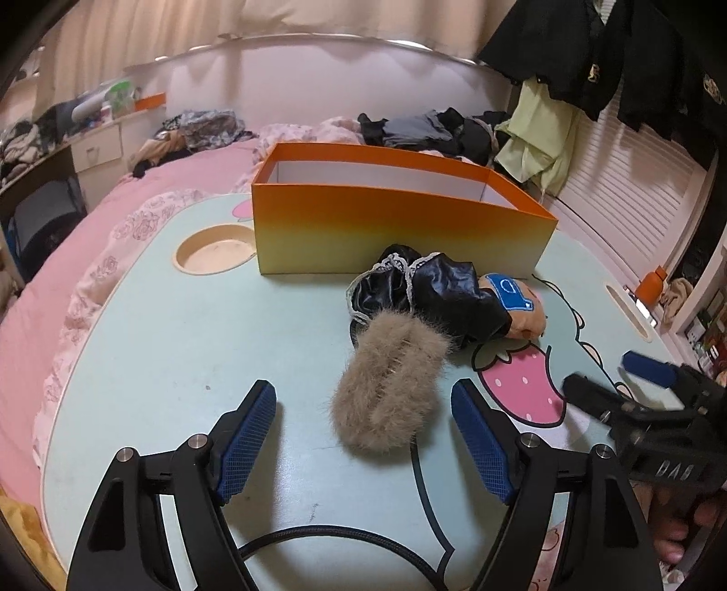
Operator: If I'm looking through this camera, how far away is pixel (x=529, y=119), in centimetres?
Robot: Roughly 75.5 cm from the viewpoint.
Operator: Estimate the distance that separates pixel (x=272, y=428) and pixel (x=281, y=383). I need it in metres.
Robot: Straight line: 0.024 m.
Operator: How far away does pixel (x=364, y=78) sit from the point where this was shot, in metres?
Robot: Somewhere near 0.998 m.
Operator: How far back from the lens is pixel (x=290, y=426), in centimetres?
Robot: The depth is 11.5 cm.
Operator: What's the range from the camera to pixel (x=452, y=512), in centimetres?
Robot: 9.2 cm from the camera.
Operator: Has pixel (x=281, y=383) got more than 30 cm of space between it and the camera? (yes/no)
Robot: no
